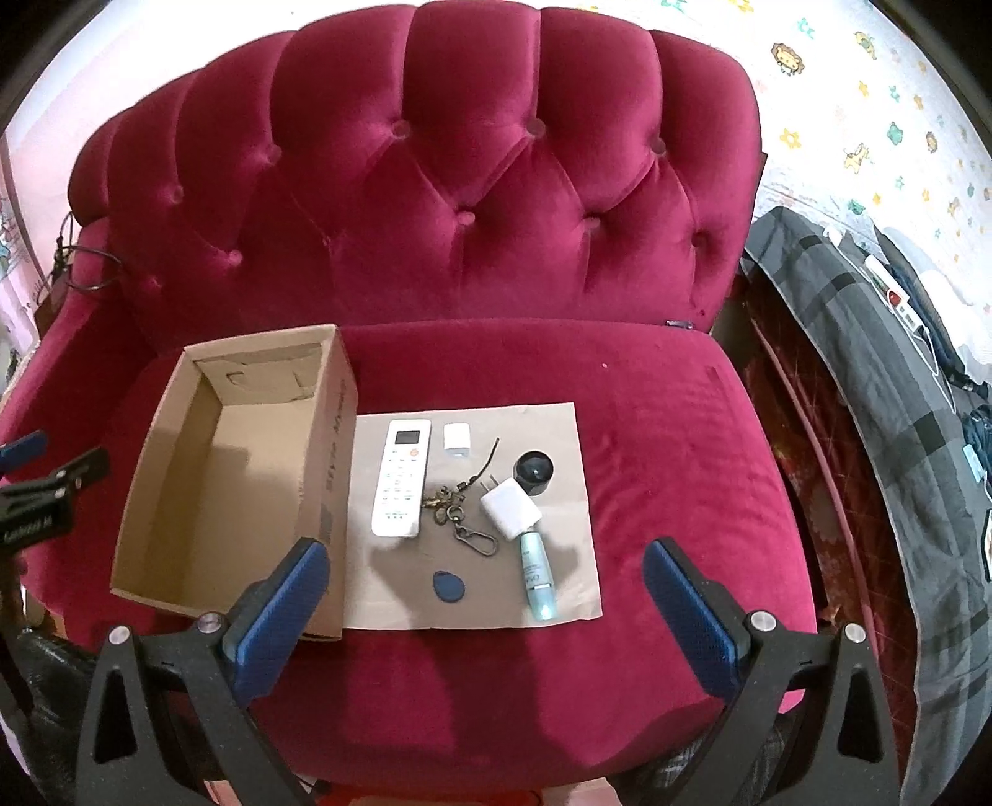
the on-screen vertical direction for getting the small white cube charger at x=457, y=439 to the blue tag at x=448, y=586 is down
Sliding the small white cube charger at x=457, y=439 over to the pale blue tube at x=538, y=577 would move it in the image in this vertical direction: down.
